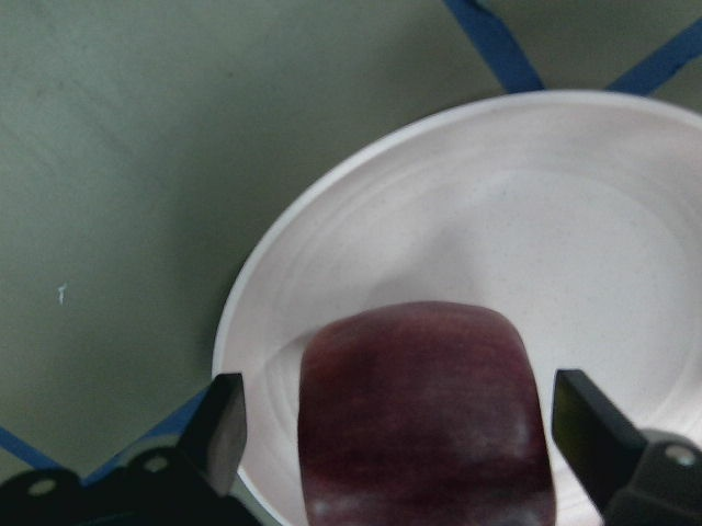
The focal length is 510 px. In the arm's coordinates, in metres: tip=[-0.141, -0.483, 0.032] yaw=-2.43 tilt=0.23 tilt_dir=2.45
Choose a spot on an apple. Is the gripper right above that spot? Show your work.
Apple: pixel (420, 427)
Where the gripper would land: (396, 385)
Error right in the picture: about 0.002 m
Error up in the picture: about 0.018 m (as if seen from straight overhead; perspective puts the point's pixel below the landing spot)
Picture right, in the arm's axes = (cos(yaw), sin(yaw)) = (cos(-2.43), sin(-2.43)) = (-0.757, -0.653)
Picture up, in the arm's axes = (-sin(yaw), cos(yaw)) = (0.653, -0.757)
Move = error right * picture right + error up * picture up = 0.002 * (-0.757, -0.653) + 0.018 * (0.653, -0.757) = (0.010, -0.015) m
Target = tip + move = (-0.141, -0.483) + (0.010, -0.015) = (-0.131, -0.498) m
Length of the move = sqrt(0.010^2 + (-0.015)^2) = 0.018 m
Lined up (within 0.02 m)? 0.018 < 0.02, so yes
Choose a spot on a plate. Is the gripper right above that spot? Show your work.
Plate: pixel (546, 207)
Where the gripper would land: (396, 385)
Error right in the picture: about 0.050 m
Error up in the picture: about 0.047 m
Picture right, in the arm's axes = (cos(yaw), sin(yaw)) = (cos(-2.43), sin(-2.43)) = (-0.757, -0.653)
Picture up, in the arm's axes = (-sin(yaw), cos(yaw)) = (0.653, -0.757)
Move = error right * picture right + error up * picture up = 0.050 * (-0.757, -0.653) + 0.047 * (0.653, -0.757) = (-0.007, -0.068) m
Target = tip + move = (-0.141, -0.483) + (-0.007, -0.068) = (-0.148, -0.551) m
Length of the move = sqrt((-0.007)^2 + (-0.068)^2) = 0.068 m
Lined up (within 0.02 m)? 0.068 >= 0.02, so no
